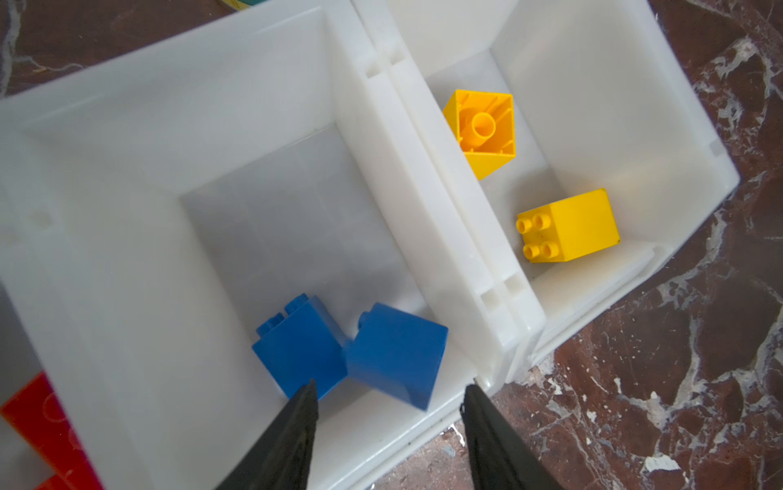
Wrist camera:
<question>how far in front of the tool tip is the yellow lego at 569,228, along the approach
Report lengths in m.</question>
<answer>0.08 meters</answer>
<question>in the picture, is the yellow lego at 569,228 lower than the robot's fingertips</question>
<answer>no</answer>
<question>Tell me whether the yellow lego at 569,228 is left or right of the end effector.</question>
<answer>right</answer>
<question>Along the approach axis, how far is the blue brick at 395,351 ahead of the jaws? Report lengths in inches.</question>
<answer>1 inch</answer>
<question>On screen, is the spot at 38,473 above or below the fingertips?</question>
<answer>below</answer>
